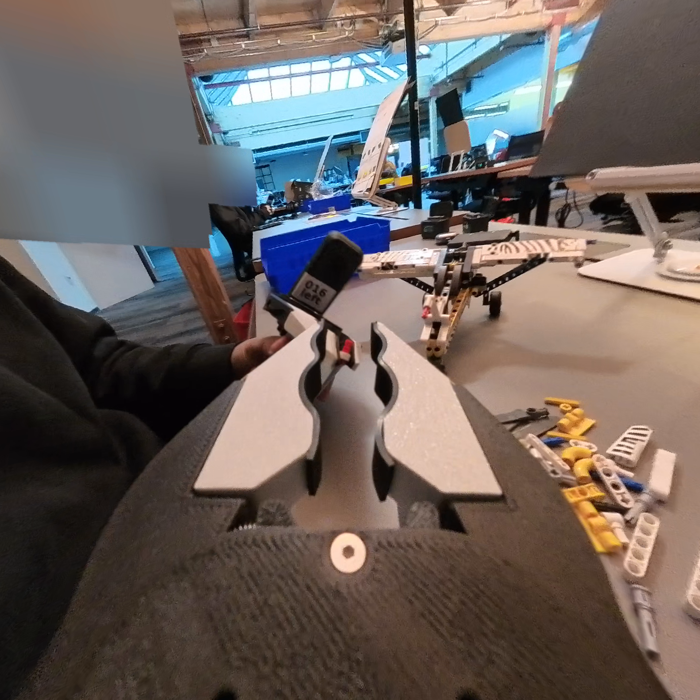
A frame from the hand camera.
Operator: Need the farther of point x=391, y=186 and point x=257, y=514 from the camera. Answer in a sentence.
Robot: That's point x=391, y=186.
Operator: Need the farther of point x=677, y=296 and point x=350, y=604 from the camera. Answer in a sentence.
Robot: That's point x=677, y=296.
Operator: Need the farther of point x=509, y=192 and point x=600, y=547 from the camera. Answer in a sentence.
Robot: That's point x=509, y=192.
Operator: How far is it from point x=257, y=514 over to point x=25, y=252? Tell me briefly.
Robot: Around 4566 mm, point to point.
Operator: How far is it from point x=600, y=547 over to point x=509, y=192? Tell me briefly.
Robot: Roughly 3212 mm in a straight line.
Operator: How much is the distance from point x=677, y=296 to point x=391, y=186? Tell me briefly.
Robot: Just about 4319 mm.
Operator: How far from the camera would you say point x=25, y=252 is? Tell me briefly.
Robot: Somewhere near 3022 mm.
